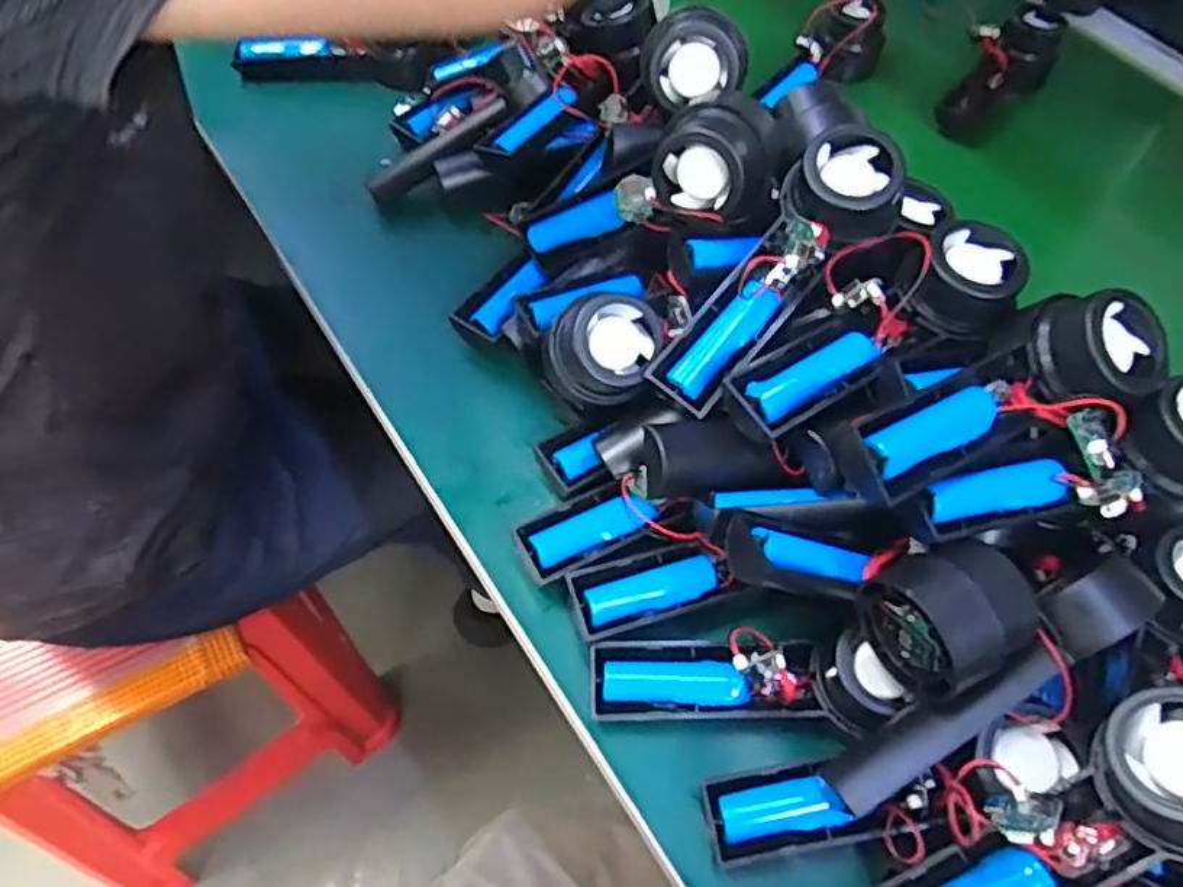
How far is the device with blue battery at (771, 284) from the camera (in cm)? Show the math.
Edge pixels: (886, 135), (683, 407)
Actual span ≈ 16.9 cm
Span in pixels = √((886 - 683)² + (407 - 135)²) = 339 px
Focal length ≈ 810 px
Depth = focal length · actual span / span in pixels = 810 · 16.9 / 339 = 40.4 cm
